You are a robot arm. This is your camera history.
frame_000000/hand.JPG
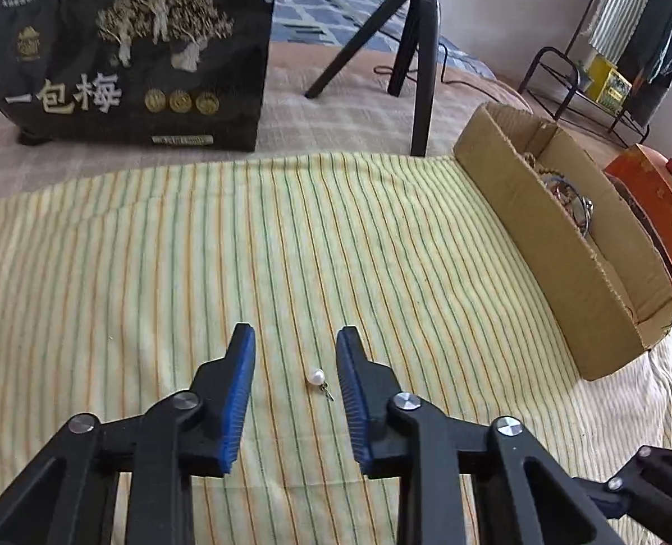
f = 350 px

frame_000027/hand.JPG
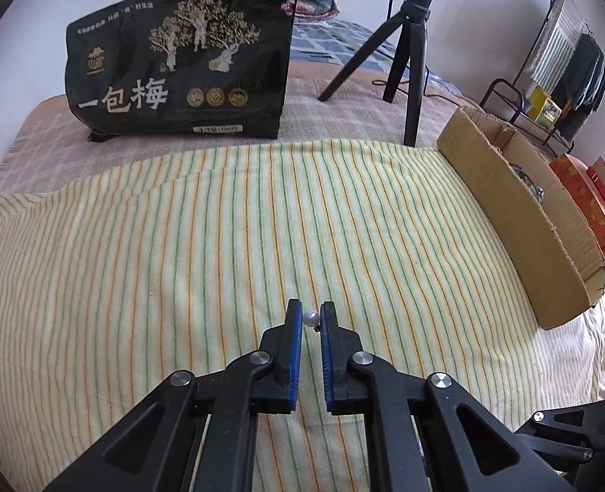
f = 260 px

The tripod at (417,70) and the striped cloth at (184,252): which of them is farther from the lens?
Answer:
The tripod.
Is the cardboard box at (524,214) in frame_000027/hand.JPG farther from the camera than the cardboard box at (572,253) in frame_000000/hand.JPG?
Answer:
No.
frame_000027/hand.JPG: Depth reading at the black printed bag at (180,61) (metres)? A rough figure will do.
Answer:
Approx. 0.15 m.
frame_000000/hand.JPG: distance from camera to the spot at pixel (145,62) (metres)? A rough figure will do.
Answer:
Approx. 0.18 m.
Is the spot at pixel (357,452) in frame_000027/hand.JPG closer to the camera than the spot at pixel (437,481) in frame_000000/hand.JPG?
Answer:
No.
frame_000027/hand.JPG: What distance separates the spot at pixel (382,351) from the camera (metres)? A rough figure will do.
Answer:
Approx. 0.13 m.
